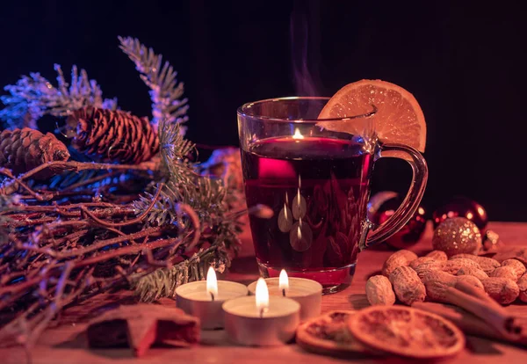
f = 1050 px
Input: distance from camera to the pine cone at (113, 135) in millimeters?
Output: ~689 mm
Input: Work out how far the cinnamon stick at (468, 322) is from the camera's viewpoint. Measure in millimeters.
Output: ~535 mm
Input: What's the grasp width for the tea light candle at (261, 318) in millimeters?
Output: ~37 mm
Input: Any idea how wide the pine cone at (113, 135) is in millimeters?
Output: ~35 mm
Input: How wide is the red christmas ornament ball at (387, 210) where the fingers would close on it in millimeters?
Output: ~43 mm
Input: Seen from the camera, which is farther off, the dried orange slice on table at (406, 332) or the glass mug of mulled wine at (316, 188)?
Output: the glass mug of mulled wine
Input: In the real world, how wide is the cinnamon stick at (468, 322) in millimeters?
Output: ~10 mm
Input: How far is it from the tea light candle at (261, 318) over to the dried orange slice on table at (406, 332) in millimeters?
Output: ~71 mm
